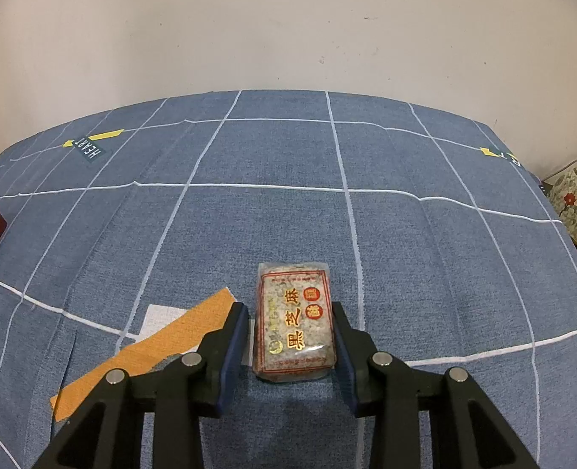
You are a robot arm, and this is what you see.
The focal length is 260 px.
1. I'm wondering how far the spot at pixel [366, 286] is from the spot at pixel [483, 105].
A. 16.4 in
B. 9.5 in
A. 16.4 in
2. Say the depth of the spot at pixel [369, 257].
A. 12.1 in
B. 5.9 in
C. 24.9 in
B. 5.9 in
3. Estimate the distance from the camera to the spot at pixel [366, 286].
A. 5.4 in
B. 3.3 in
A. 5.4 in
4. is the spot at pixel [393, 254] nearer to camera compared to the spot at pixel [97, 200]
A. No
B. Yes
B. Yes
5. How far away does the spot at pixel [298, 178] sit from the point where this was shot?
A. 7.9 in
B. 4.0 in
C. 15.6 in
A. 7.9 in
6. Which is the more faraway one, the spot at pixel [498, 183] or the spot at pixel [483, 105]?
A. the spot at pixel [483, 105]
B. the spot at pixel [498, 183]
A. the spot at pixel [483, 105]
